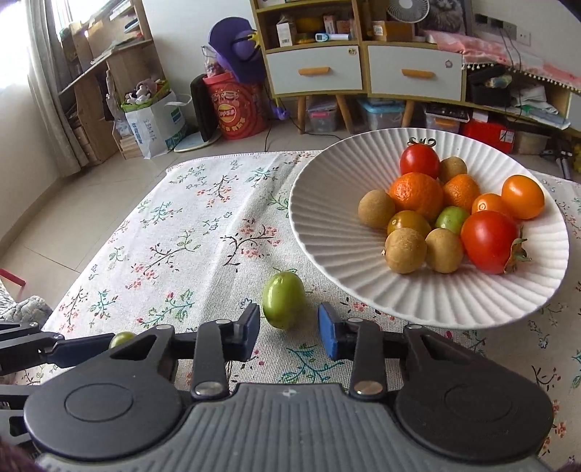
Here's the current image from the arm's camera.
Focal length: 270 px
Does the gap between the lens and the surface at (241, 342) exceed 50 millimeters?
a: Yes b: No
a: Yes
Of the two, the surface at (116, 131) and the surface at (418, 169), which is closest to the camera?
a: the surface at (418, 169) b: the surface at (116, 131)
a: the surface at (418, 169)
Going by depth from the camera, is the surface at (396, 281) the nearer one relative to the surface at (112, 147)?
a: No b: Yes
b: Yes
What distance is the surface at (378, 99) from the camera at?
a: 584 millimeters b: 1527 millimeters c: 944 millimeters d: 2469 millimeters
c: 944 millimeters
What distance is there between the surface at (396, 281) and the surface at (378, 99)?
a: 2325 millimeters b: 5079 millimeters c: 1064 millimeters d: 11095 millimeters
c: 1064 millimeters
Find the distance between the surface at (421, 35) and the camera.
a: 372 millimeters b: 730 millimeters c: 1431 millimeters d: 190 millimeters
b: 730 millimeters
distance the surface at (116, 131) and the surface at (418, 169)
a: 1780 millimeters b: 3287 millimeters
a: 1780 millimeters
